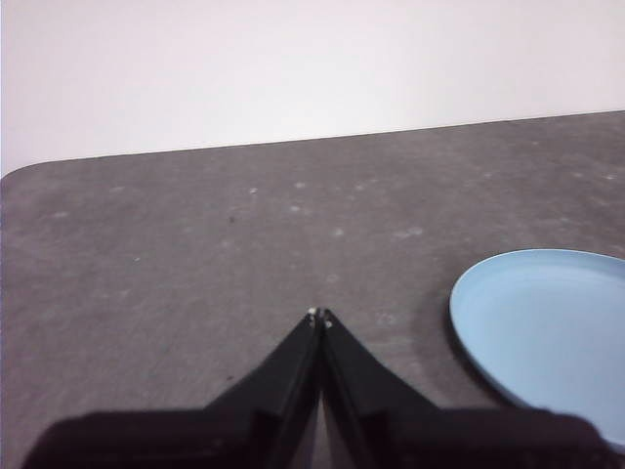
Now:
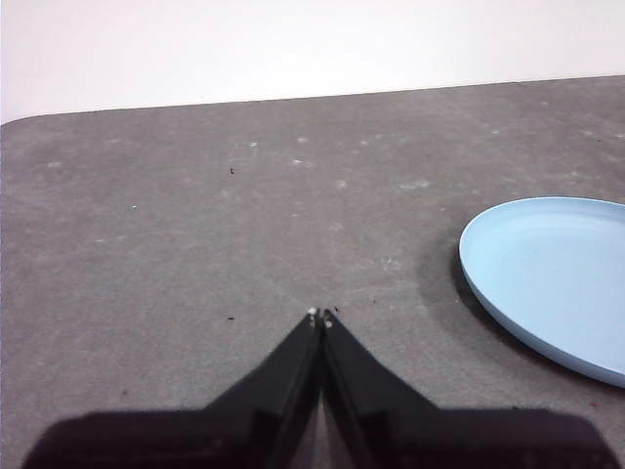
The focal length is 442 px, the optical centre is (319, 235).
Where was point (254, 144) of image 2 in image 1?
[253, 190]
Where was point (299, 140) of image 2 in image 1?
[297, 185]
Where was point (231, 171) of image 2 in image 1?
[232, 220]
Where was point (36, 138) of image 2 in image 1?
[43, 186]
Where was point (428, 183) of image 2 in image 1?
[421, 230]
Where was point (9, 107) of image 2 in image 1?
[17, 155]
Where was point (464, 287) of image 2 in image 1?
[455, 343]
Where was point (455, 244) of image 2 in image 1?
[447, 297]
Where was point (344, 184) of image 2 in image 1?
[340, 232]
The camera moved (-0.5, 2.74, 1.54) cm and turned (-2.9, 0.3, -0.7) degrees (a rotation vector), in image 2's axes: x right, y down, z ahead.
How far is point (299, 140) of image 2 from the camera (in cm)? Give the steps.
Same point in image 1: (297, 185)
Lens distortion: small
Without the rotation = (297, 185) rotated by (2.9, -0.3, 0.7) degrees = (295, 162)
Disparity in y = 162 − 140 = 22 px
Pixels from centre = 162 − 235 = -73 px
Depth = (focal length × move down − pixels from centre × move ahead) ÷ disparity = (442 × 2.74 − (-73) × 1.54) ÷ 22 = (1211.08 − (-112.42)) ÷ 22 = 1323.5 ÷ 22 = 60.2 cm
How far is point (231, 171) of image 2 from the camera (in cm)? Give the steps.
Same point in image 1: (232, 220)
Lens distortion: small
Without the rotation = (232, 220) rotated by (2.9, -0.3, 0.7) degrees = (230, 196)
Disparity in y = 196 − 171 = 25 px
Pixels from centre = 196 − 235 = -39 px
Depth = (focal length × move down − pixels from centre × move ahead) ÷ disparity = (442 × 2.74 − (-39) × 1.54) ÷ 25 = (1211.08 − (-60.06)) ÷ 25 = 1271.14 ÷ 25 = 50.8 cm
